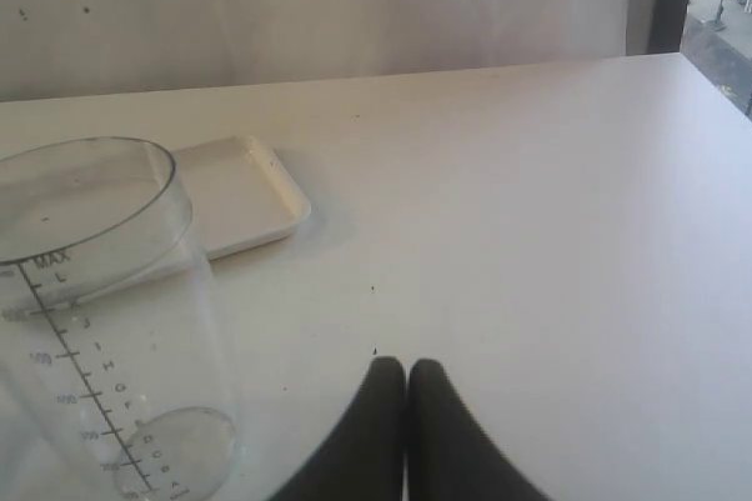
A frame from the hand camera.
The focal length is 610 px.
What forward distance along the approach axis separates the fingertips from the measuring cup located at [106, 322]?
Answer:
Estimated 0.084 m.
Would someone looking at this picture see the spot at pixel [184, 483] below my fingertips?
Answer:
Yes.
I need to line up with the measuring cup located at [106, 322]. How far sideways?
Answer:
It comes to 0.097 m to the left.
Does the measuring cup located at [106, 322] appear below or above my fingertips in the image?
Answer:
In the image, the measuring cup located at [106, 322] is above the fingertips.
